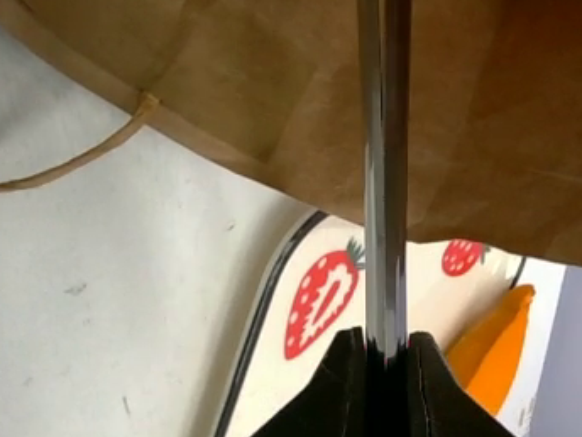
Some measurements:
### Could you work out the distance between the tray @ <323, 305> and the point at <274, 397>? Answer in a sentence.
It's about 5.2 centimetres.

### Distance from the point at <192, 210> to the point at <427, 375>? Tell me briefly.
~16.5 centimetres

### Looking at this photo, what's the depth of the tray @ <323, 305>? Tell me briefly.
33.8 centimetres.

